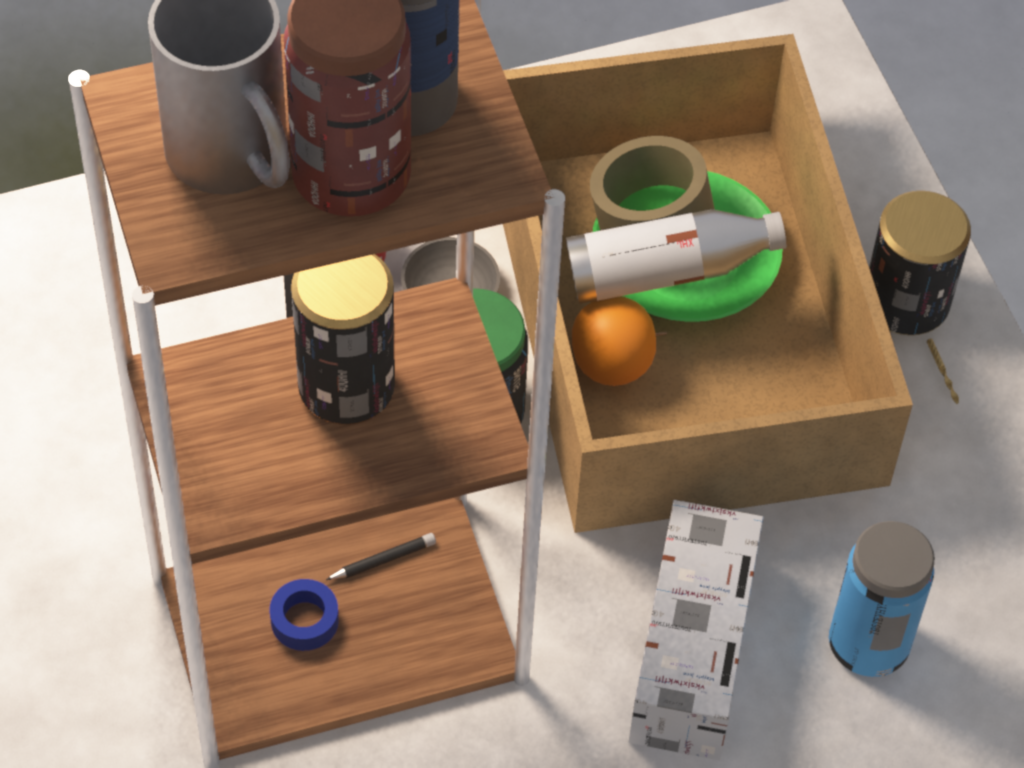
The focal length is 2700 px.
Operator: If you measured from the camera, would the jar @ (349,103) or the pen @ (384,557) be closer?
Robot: The jar.
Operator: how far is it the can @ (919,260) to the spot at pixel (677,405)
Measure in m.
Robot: 0.23 m.
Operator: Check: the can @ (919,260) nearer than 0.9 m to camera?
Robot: No.
